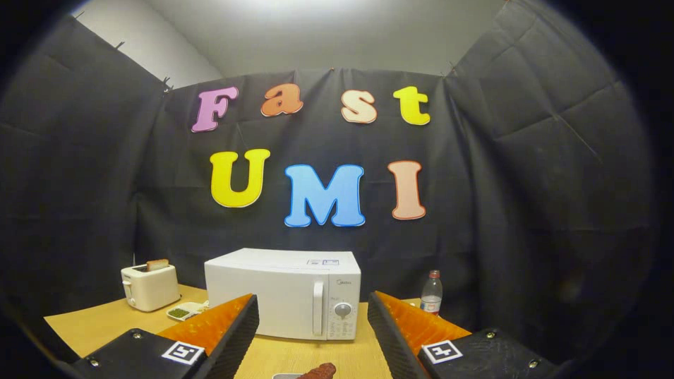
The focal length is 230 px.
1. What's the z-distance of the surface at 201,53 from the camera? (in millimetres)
1881
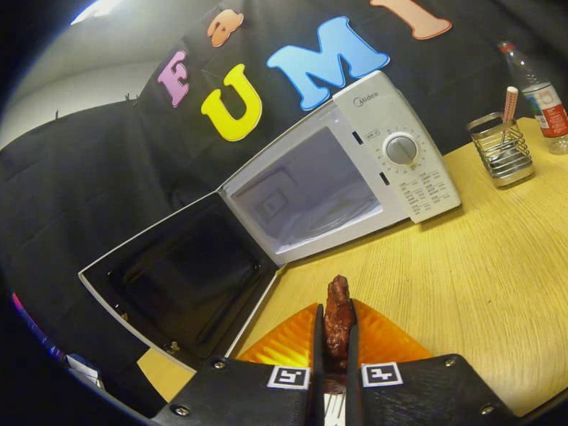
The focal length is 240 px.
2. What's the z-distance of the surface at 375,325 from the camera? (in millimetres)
99
